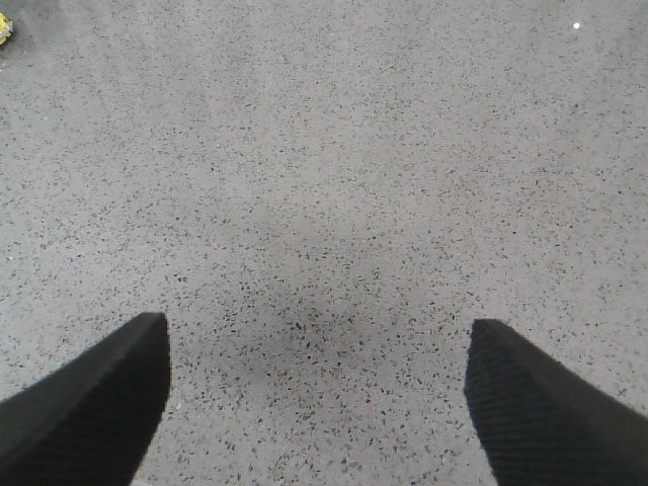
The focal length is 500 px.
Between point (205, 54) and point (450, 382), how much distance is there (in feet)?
1.109

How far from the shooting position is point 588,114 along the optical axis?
40.5cm

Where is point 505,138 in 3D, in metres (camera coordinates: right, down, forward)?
(0.145, -0.073, 0.393)

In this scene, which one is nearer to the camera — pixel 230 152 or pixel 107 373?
pixel 107 373

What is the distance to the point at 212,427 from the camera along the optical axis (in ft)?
0.928

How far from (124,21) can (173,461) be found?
38.7cm

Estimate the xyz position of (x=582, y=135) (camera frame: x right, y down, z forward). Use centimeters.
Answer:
(20.5, -7.5, 39.4)

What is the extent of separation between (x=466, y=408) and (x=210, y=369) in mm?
151

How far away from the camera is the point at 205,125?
0.400m

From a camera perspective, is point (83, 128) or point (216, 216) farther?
point (83, 128)

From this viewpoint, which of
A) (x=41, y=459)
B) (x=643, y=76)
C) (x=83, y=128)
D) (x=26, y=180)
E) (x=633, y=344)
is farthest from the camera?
(x=643, y=76)

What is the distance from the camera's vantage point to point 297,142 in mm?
391

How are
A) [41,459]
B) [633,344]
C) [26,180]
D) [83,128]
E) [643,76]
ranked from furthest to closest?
[643,76]
[83,128]
[26,180]
[633,344]
[41,459]

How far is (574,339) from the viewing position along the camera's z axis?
1.012 ft

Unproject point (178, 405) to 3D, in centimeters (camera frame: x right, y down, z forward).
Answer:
(-8.2, 10.0, 28.9)

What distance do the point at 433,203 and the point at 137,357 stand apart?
29.1 cm

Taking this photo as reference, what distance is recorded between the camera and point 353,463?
27.4 cm

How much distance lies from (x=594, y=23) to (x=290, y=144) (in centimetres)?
31.1

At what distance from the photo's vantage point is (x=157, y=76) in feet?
1.408

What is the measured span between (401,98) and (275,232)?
163 mm

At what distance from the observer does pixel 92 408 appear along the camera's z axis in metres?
0.083

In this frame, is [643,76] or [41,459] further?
[643,76]

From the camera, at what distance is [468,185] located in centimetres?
36.9
